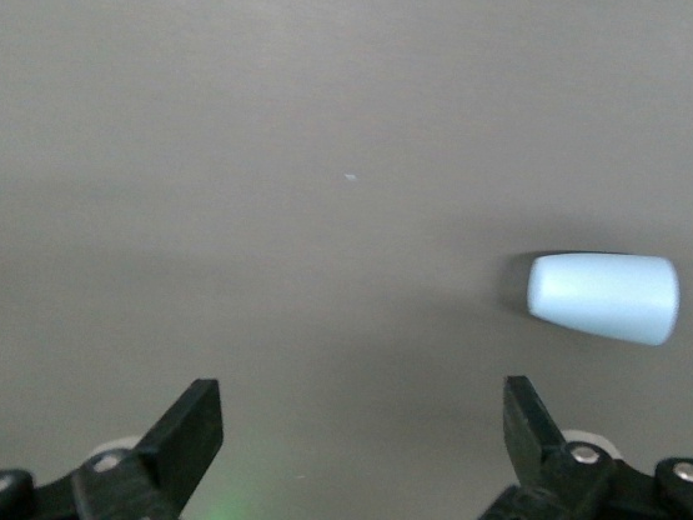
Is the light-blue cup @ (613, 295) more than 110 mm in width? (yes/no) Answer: No.
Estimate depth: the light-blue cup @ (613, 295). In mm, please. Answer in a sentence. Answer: Its depth is about 395 mm.
